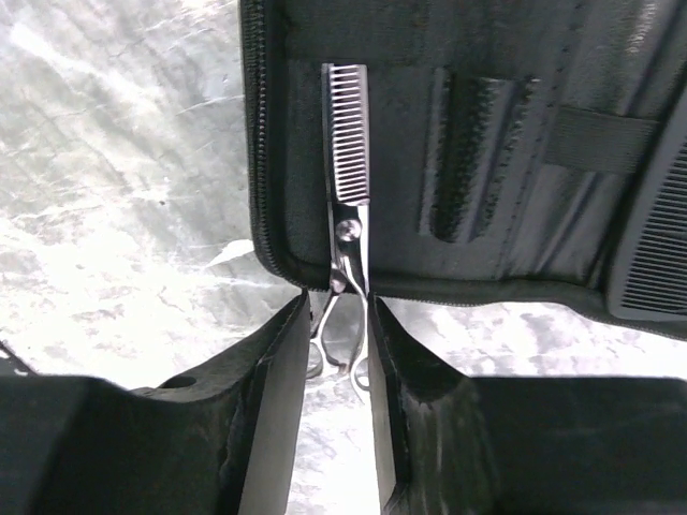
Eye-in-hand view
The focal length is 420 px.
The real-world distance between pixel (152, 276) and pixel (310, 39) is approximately 10.4 centimeters.
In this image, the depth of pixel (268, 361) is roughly 8.8 centimeters.
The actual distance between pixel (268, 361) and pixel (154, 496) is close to 4.4 centimeters.
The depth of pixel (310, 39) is 11.5 centimeters.
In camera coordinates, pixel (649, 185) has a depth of 13.6 centimeters.
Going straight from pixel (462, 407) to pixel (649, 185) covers 14.0 centimeters.
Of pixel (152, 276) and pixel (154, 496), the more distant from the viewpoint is pixel (152, 276).
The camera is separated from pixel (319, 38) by 11.5 centimeters.
